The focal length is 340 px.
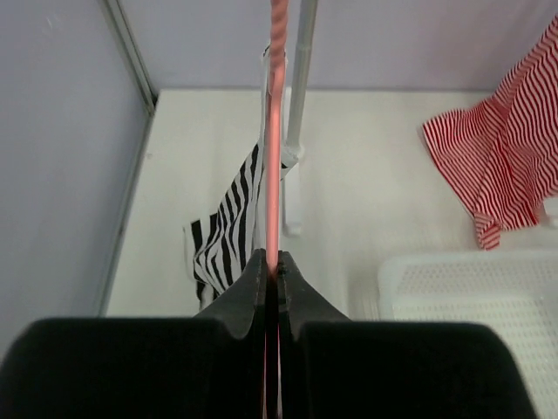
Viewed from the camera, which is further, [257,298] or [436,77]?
[436,77]

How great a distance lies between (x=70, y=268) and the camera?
0.520m

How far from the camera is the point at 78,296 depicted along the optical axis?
541 mm

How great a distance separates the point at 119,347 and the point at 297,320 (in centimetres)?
4.7

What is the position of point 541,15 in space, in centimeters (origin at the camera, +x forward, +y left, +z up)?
(65.9, -51.1, 38.5)

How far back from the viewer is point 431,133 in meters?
0.716

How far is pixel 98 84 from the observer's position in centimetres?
59.1

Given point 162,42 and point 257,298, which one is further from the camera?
point 162,42

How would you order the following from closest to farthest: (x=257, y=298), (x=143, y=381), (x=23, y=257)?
1. (x=143, y=381)
2. (x=257, y=298)
3. (x=23, y=257)

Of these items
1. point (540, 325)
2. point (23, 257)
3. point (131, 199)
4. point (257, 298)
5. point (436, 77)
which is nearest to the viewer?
point (257, 298)

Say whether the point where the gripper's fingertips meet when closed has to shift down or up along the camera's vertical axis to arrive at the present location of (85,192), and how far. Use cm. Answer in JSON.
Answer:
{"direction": "up", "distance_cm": 5.3}

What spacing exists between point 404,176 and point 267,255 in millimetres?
615

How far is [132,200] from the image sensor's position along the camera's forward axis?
0.649 m

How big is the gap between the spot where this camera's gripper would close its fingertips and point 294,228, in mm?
451

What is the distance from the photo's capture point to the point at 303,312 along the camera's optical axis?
0.260 ft

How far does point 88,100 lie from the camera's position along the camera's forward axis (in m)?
0.561

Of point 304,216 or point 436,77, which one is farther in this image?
point 436,77

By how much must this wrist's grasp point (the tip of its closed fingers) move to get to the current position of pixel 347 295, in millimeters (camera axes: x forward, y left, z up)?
(412, -113, -117)

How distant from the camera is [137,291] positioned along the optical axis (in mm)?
559

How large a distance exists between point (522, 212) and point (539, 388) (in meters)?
0.299

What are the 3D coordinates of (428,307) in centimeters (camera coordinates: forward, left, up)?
(55.2, -24.2, -15.5)

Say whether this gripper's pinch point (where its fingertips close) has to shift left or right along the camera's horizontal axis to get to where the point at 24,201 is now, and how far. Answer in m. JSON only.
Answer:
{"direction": "left", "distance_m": 0.319}

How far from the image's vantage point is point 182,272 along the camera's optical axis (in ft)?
1.887

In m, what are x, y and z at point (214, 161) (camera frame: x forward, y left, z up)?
(0.694, 0.133, 0.103)

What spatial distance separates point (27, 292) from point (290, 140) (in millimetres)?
473

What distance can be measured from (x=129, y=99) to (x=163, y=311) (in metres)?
0.454

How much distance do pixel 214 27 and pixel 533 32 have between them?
648mm
